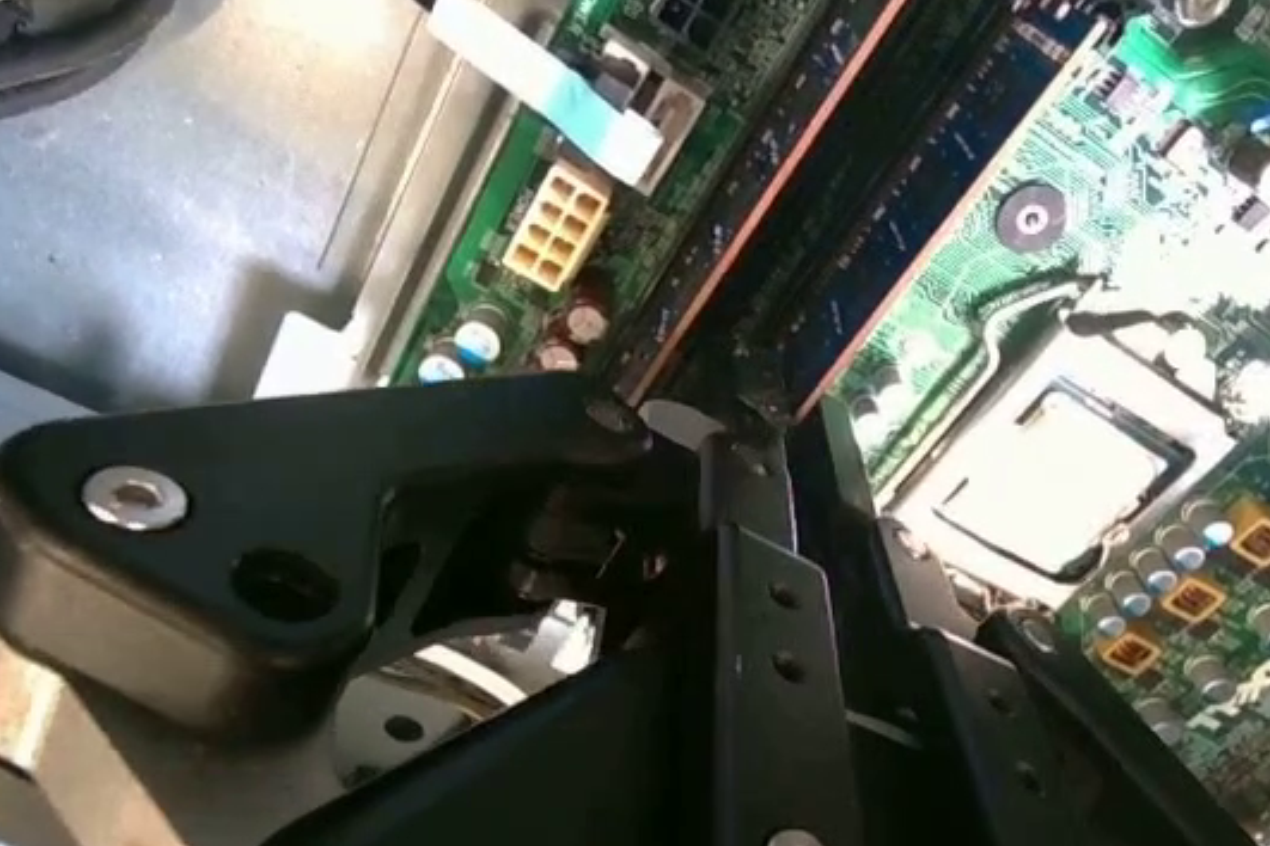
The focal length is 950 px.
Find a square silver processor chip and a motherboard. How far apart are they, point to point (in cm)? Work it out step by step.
Square silver processor chip: at (1087, 440), depth: about 17.8 cm
Motherboard: at (1091, 357), depth: about 16.9 cm
Offset across the image: about 1.5 cm
Depth offset = 17.8 - 16.9 = 0.9 cm
Distance = sqrt(offset across the image^2 + depth offset^2) = sqrt(1.5^2 + 0.9^2) = 1.7 cm
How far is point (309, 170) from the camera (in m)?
0.170
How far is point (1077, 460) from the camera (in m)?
0.180
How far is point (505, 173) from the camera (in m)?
0.154
